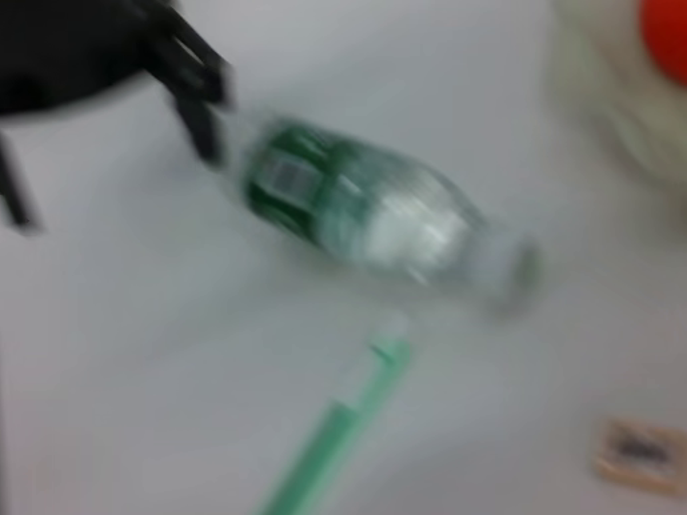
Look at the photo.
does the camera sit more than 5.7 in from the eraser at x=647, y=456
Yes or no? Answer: Yes
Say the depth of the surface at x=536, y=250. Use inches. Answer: Roughly 15.5 in
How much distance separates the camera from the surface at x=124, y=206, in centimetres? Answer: Roughly 50.7 cm
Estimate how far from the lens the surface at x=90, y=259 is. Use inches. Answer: Roughly 19.1 in
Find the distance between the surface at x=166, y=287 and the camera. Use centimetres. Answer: Roughly 45.2 cm
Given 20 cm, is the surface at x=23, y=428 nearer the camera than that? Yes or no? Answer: No
